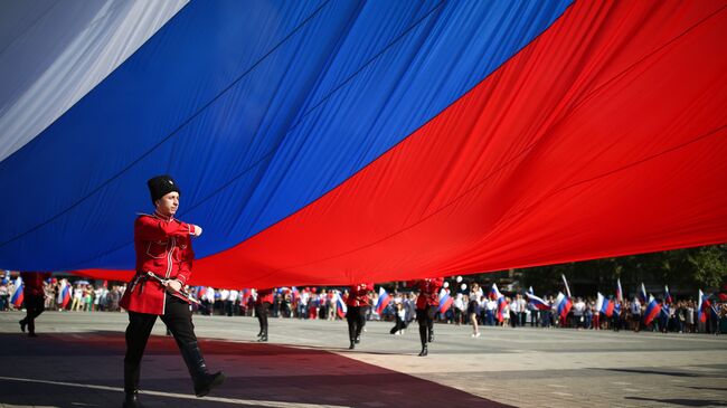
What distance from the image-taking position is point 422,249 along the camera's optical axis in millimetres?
7855

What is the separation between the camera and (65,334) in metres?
14.7

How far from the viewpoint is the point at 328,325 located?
25.7 metres

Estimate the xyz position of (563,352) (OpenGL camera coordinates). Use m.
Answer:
(4.13, -3.08, -14.03)

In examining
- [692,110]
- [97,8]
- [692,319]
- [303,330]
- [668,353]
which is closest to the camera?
[692,110]

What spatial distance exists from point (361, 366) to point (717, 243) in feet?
17.7

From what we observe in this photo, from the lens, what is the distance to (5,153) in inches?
303

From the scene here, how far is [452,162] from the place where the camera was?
639cm

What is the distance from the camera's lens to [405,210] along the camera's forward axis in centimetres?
706

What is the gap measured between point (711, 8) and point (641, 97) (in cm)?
89

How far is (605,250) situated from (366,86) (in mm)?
3066

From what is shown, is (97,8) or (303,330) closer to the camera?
(97,8)

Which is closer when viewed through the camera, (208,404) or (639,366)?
(208,404)

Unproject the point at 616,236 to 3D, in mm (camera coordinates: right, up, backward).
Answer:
(2487, -318, -6656)

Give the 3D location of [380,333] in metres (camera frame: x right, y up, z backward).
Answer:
(0.52, -3.93, -20.52)

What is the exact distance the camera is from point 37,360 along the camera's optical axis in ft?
29.9

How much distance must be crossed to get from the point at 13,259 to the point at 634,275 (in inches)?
1862

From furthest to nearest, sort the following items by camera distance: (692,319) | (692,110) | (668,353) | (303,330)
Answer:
1. (692,319)
2. (303,330)
3. (668,353)
4. (692,110)

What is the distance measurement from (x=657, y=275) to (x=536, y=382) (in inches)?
1653

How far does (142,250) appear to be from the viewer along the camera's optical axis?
5238 millimetres

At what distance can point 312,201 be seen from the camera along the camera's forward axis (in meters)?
7.24

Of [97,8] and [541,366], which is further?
[541,366]

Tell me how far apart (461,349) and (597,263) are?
3774cm
